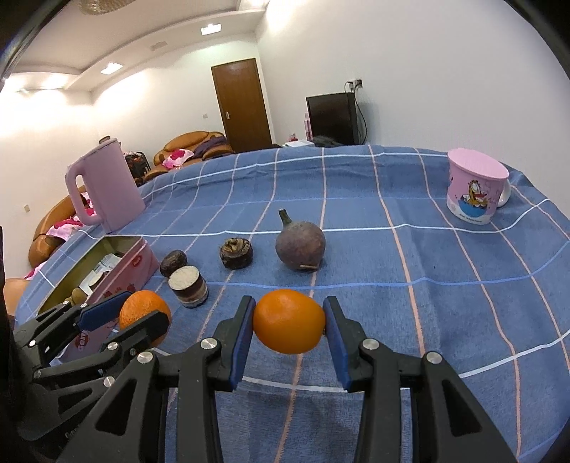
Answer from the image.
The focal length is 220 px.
Taking depth into account, the smaller smooth orange at (289, 321) and the point at (122, 132) are 492.3 cm apart.
The distance from the camera to the smaller smooth orange at (289, 321) is 10.0 cm.
Of the point at (387, 207) and the point at (346, 242), the more distant from the viewpoint is the point at (387, 207).
The camera is separated from the point at (313, 133) by 198.4 cm.
The real-world distance between the point at (346, 242) and the point at (387, 207) is approximately 10.2 cm.
